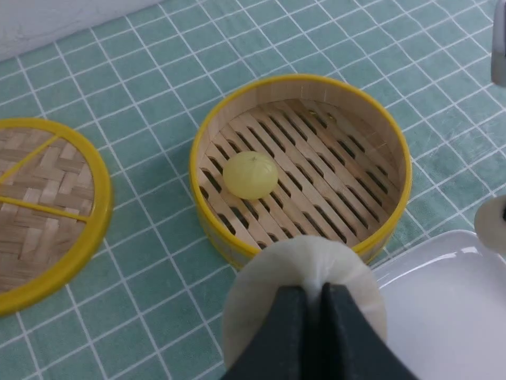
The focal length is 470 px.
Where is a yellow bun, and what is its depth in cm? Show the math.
Location: (250, 174)
Opposite edges: (222, 175), (278, 175)
Apparent size = 278 − 222 = 56 px
True size ≈ 5.7 cm
Distance from the camera = focal length × true size / apparent size = 470 × 5.7 / 56 = 47.8 cm
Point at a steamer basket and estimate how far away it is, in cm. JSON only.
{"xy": [298, 84], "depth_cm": 53.7}
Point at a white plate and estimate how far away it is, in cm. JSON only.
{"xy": [456, 305], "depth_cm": 47.6}
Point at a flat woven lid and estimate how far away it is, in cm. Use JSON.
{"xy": [13, 210], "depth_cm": 47.6}
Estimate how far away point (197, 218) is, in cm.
51.7
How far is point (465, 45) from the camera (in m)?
0.655
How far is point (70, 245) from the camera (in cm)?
47.8
